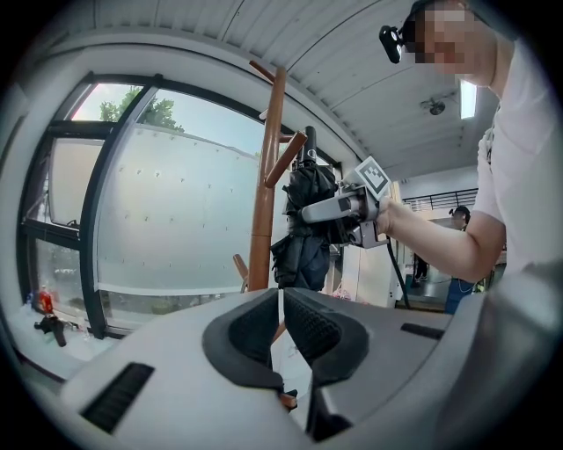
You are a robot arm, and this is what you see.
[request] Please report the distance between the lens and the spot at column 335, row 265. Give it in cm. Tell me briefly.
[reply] Around 182.9 centimeters.
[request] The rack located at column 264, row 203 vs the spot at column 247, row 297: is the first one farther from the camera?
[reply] Yes.
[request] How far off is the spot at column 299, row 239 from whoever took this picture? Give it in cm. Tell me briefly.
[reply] Close to 19.8 centimeters.
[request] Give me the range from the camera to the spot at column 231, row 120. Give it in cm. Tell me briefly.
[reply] 105.8 centimeters from the camera.
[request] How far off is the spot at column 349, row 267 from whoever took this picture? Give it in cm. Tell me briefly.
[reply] Roughly 165.7 centimeters from the viewpoint.
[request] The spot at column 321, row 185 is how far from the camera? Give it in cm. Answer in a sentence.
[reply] The camera is 19.4 centimeters from the spot at column 321, row 185.
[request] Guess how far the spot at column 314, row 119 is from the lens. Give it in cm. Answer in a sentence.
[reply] Its depth is about 125.0 centimeters.
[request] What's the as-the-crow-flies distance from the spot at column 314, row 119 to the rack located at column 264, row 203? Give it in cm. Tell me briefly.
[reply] 161.3 centimeters or so.
